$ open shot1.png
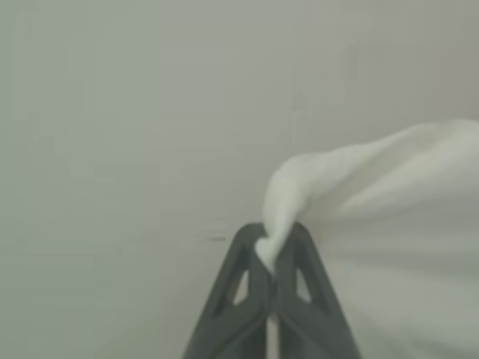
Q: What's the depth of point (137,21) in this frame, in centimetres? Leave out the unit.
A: 27.8
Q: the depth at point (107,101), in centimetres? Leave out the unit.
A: 29.2
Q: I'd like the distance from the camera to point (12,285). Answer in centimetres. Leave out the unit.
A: 33.0
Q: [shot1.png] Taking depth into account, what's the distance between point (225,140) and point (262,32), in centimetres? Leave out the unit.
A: 6.4
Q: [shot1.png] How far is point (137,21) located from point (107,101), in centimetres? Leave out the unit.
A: 4.7
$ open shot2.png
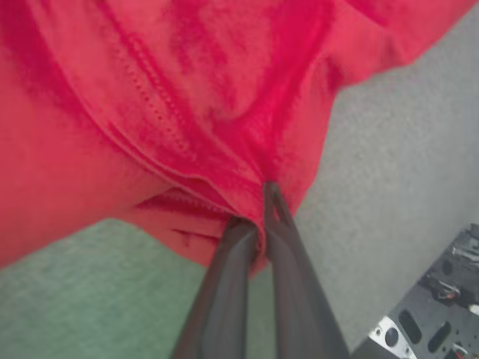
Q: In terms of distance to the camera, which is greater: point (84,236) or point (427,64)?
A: point (427,64)
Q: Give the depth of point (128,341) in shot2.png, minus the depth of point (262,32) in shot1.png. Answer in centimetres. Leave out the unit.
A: -19.1
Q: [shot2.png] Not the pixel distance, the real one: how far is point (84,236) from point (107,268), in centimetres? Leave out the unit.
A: 1.3
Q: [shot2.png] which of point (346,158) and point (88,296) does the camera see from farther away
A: point (346,158)
